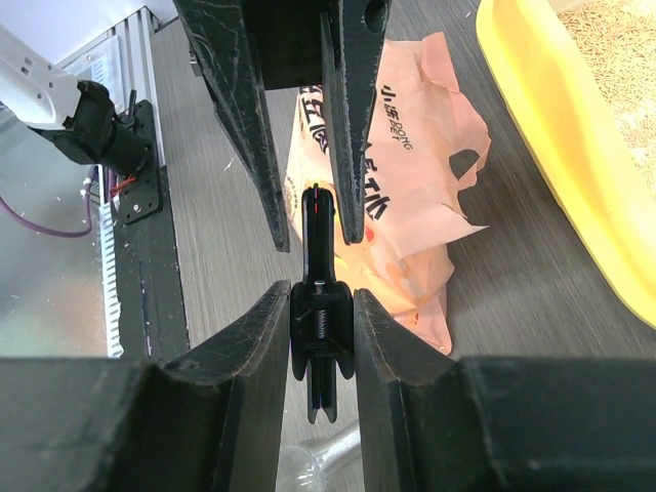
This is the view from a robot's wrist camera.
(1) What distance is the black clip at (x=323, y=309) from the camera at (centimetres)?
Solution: 14.8 centimetres
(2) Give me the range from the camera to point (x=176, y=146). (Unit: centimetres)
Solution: 58.1 centimetres
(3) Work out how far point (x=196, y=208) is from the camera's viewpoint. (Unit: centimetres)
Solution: 53.4 centimetres
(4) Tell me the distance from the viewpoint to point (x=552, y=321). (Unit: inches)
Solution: 13.7 inches
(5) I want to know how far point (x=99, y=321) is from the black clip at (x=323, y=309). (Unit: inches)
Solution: 20.0 inches
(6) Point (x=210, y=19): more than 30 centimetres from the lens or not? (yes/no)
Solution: no
